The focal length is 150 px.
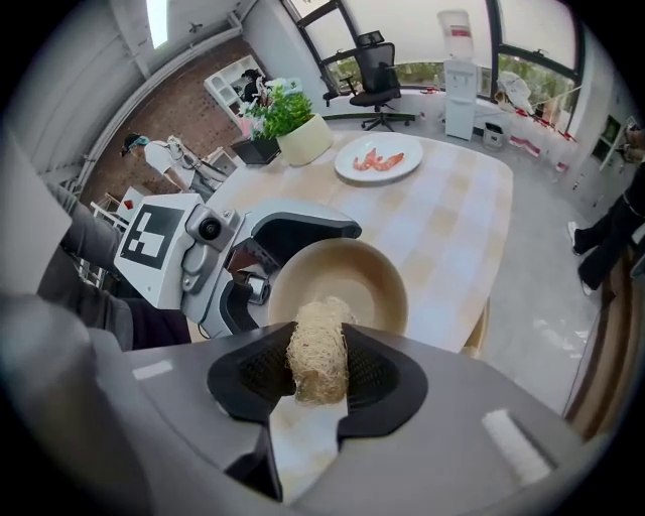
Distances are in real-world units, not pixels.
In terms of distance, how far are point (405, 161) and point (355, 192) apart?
0.321ft

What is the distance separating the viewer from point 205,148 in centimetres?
223.0

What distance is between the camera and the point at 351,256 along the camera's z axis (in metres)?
0.14

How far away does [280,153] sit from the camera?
41.8 centimetres

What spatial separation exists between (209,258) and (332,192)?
0.660ft

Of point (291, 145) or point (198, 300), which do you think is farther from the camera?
point (291, 145)

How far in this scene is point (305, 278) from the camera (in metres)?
0.16

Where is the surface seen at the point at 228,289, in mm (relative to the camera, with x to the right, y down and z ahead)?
(-74, 30, 108)

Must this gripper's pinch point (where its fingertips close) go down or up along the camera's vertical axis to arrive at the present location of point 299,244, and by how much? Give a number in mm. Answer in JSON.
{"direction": "up", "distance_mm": 61}

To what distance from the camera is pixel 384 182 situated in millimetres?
207

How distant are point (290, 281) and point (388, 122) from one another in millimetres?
2484

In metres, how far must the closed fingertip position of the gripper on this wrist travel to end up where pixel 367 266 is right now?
0.07

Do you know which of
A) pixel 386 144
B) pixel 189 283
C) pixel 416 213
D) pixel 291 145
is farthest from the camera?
pixel 291 145

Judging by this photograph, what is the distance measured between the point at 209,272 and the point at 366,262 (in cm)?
13.3

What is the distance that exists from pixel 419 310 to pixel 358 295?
0.06 meters

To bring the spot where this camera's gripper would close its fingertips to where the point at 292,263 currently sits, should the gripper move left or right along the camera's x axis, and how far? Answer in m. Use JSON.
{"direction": "left", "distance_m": 0.022}

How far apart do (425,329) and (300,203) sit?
16.3 centimetres

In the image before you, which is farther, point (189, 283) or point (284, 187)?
point (284, 187)

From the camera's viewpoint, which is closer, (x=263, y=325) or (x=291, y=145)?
(x=263, y=325)

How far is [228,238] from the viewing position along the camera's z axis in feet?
0.38

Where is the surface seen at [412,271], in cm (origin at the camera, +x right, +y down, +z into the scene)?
(9.4, 2.0, 14.3)

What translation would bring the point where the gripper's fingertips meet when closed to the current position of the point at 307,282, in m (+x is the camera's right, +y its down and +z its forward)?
(-0.008, -0.019, 0.059)

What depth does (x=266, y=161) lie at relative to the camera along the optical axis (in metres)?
0.41

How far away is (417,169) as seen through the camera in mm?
194

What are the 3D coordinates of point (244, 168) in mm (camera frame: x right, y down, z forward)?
(-290, -313, 497)

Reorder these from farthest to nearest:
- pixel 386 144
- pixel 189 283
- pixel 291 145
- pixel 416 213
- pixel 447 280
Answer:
pixel 291 145
pixel 386 144
pixel 416 213
pixel 447 280
pixel 189 283

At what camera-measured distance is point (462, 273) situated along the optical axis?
0.12 m
